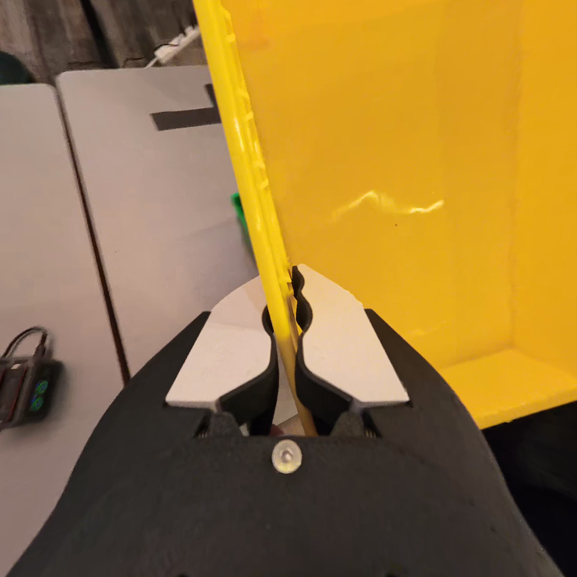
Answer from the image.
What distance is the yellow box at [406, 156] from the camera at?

It's roughly 17.1 centimeters from the lens.

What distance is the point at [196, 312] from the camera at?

It's roughly 37.7 centimeters from the lens.

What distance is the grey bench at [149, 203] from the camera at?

It's roughly 42.2 centimeters from the lens.

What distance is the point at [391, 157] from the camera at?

It's roughly 17.0 centimeters from the lens.

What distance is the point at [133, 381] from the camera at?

It's roughly 6.8 centimeters from the lens.

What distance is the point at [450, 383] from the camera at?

It's roughly 19.7 centimeters from the lens.

